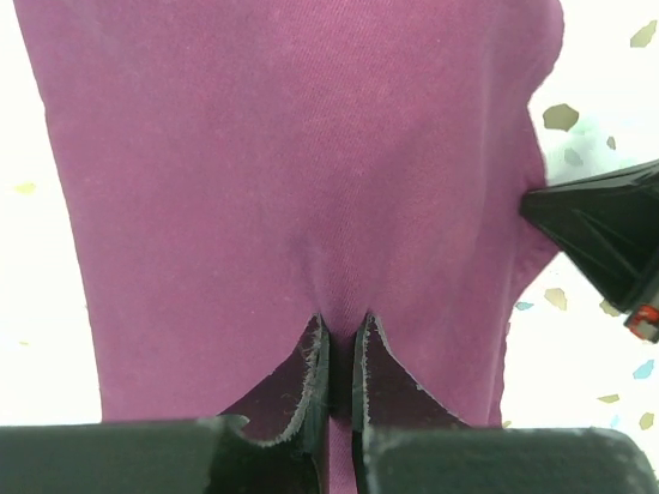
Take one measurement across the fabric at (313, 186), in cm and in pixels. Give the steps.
Real size ≈ 24.8 cm
Opposite edges: (62, 186), (539, 186)
Size in the image = 539 - 62 = 477 px
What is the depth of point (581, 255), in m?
0.24
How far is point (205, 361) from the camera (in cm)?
21.3
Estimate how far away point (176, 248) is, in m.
0.21
